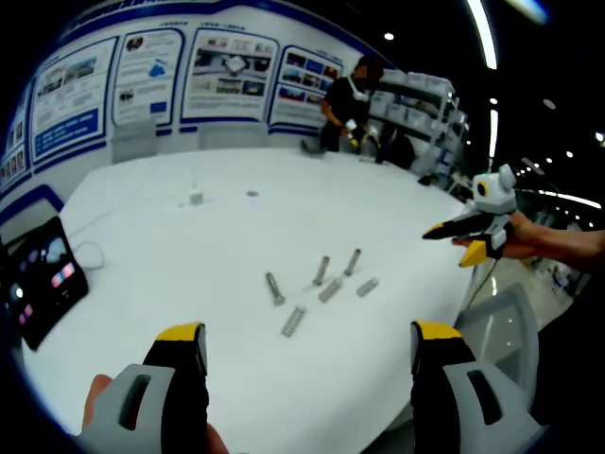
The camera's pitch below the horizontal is 32 deg.
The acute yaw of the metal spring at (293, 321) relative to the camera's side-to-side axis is 64 deg.
